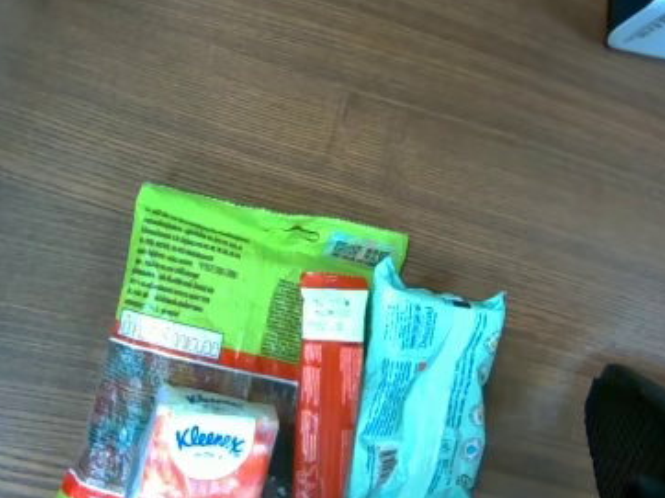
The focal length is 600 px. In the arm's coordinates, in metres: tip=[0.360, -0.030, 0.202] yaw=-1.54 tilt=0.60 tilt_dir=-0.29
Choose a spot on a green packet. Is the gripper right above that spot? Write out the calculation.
Green packet: at (221, 254)
Going straight down, the gripper lands at: (203, 303)
Gap right in the picture ≈ 0.008 m
Gap up in the picture ≈ 0.023 m
Picture right, in the arm's axes = (cos(yaw), sin(yaw)) = (cos(-1.54), sin(-1.54)) = (0.031, -1.000)
Picture up, in the arm's axes = (-sin(yaw), cos(yaw)) = (1.000, 0.031)
Move = gap right · picture right + gap up · picture up = 0.008 · (0.031, -1.000) + 0.023 · (1.000, 0.031) = (0.023, -0.007) m
New position = tip + move = (0.360, -0.030) + (0.023, -0.007) = (0.383, -0.037) m
Length of the move = √(0.023² + (-0.007)²) = 0.024 m
Lined up (within 0.02 m)? 0.024 ≥ 0.02, so no
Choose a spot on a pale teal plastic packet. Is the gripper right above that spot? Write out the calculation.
Pale teal plastic packet: at (432, 340)
Going straight down, the gripper lands at: (203, 303)
Gap right in the picture ≈ 0.110 m
Gap up in the picture ≈ -0.017 m
Picture right, in the arm's axes = (cos(yaw), sin(yaw)) = (cos(-1.54), sin(-1.54)) = (0.031, -1.000)
Picture up, in the arm's axes = (-sin(yaw), cos(yaw)) = (1.000, 0.031)
Move = gap right · picture right + gap up · picture up = 0.110 · (0.031, -1.000) + (-0.017) · (1.000, 0.031) = (-0.014, -0.111) m
New position = tip + move = (0.360, -0.030) + (-0.014, -0.111) = (0.346, -0.141) m
Length of the move = √((-0.014)² + (-0.111)²) = 0.112 m
Lined up (within 0.02 m)? 0.112 ≥ 0.02, so no
